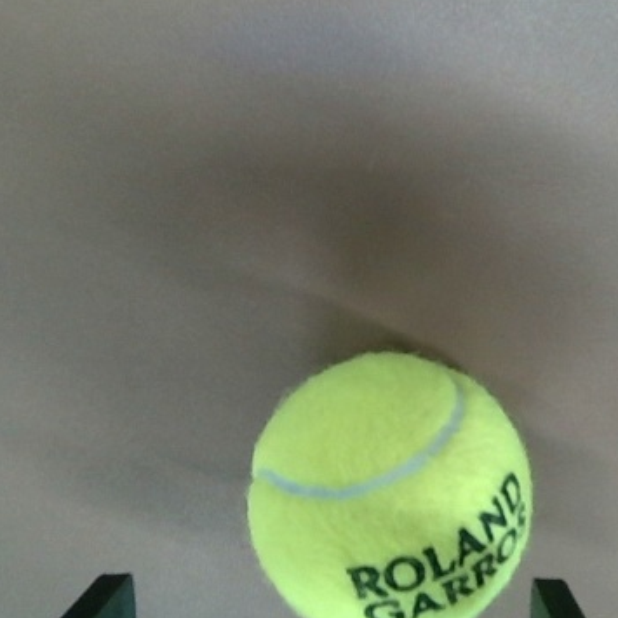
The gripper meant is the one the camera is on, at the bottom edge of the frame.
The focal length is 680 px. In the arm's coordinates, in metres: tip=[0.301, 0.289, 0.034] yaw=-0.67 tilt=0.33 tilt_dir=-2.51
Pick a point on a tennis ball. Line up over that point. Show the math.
Tennis ball: pixel (389, 495)
Where the gripper would land: (360, 484)
Error right in the image ~ 0.013 m
Error up in the image ~ 0.041 m
Image right, in the arm's axes = (cos(yaw), sin(yaw)) = (cos(-0.67), sin(-0.67)) = (0.784, -0.621)
Image up, in the arm's axes = (-sin(yaw), cos(yaw)) = (0.621, 0.784)
Move = error right * image right + error up * image up = 0.013 * (0.784, -0.621) + 0.041 * (0.621, 0.784) = (0.036, 0.024) m
Target = tip + move = (0.301, 0.289) + (0.036, 0.024) = (0.337, 0.313) m
Distance to move = sqrt(0.036**2 + 0.024**2) = 0.043 m
Lined up to begin with (within 0.02 m)? 0.043 >= 0.02, so no
